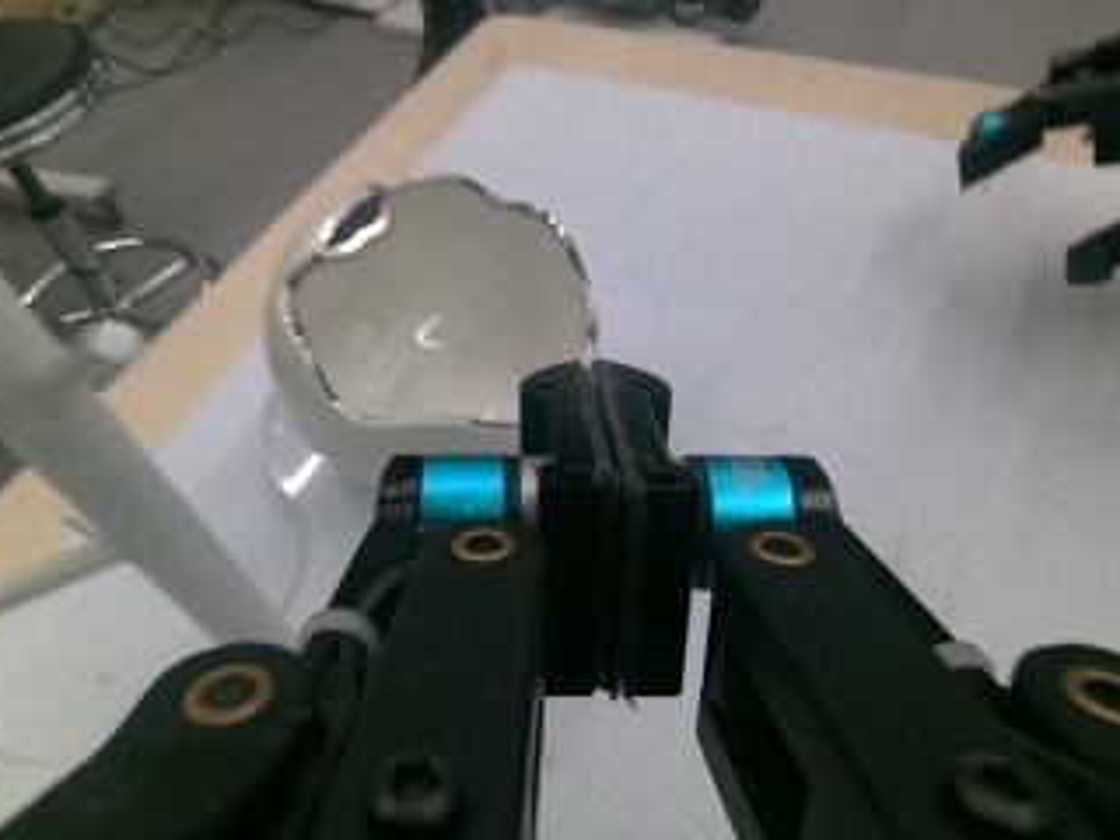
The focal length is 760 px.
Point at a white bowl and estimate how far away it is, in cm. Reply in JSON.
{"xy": [432, 302], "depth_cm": 35.6}
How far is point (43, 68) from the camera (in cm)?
90.3
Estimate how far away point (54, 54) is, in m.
0.93
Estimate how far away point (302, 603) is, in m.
0.31
